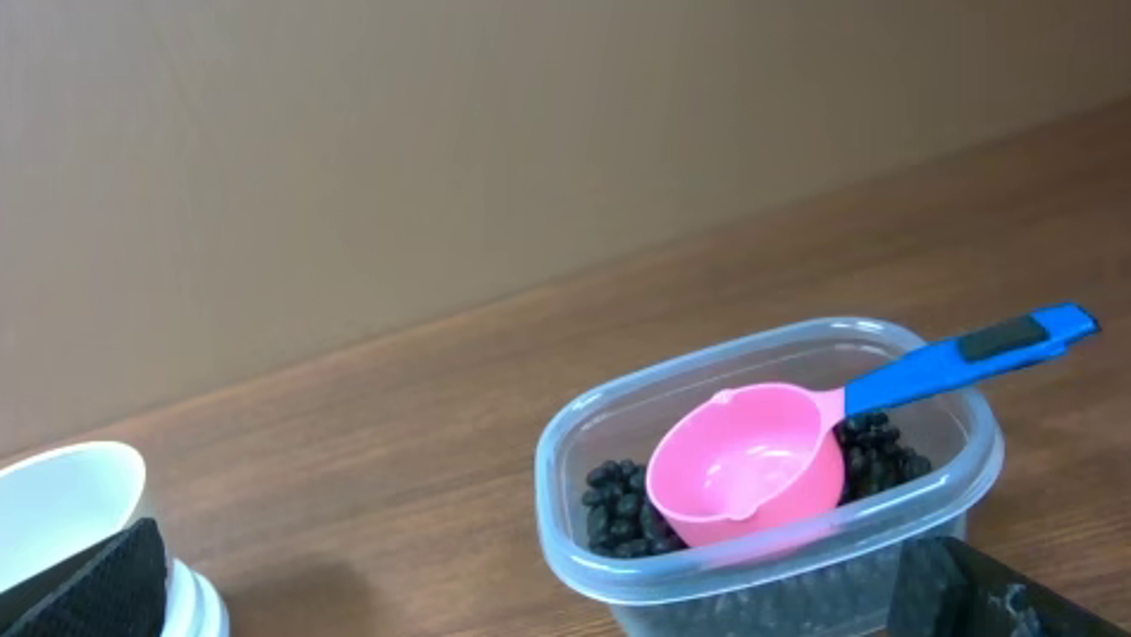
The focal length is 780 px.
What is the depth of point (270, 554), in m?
0.43
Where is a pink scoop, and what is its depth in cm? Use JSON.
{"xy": [748, 466], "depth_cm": 30.8}
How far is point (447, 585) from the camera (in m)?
0.36
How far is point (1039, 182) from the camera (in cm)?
53.0
